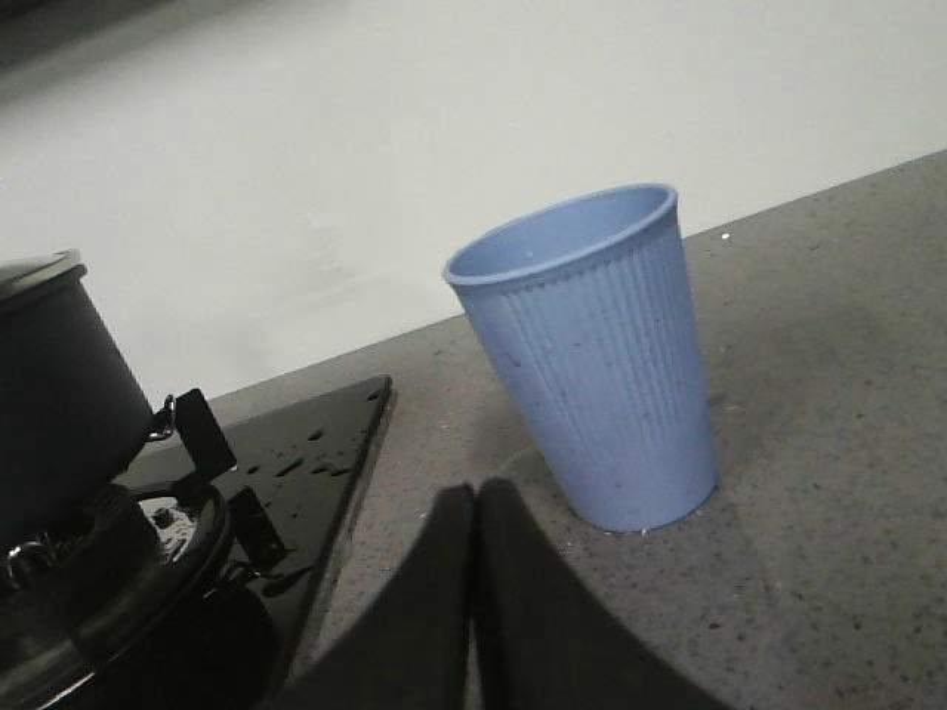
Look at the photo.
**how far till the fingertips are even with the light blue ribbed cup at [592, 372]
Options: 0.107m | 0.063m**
0.107m

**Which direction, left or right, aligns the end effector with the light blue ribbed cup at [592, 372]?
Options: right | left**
right

